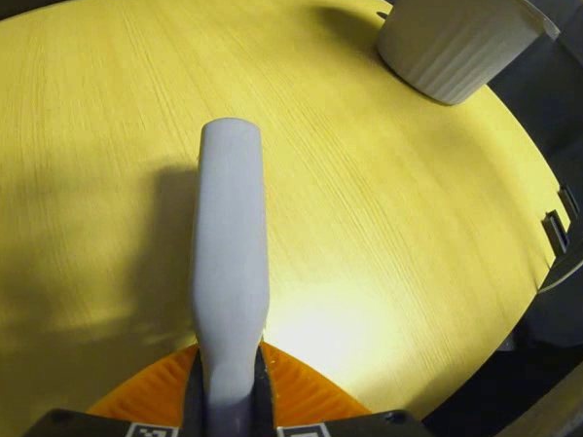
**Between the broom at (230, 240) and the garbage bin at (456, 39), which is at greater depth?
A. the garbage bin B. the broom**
A. the garbage bin

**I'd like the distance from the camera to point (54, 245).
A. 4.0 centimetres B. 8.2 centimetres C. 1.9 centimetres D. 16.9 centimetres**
D. 16.9 centimetres

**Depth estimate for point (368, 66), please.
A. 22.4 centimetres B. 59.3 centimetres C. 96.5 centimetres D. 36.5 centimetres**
D. 36.5 centimetres

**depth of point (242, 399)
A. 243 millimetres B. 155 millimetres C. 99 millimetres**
C. 99 millimetres

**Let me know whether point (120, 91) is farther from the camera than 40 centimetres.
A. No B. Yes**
A. No

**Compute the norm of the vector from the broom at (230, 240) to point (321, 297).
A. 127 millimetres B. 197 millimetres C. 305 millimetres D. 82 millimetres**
A. 127 millimetres

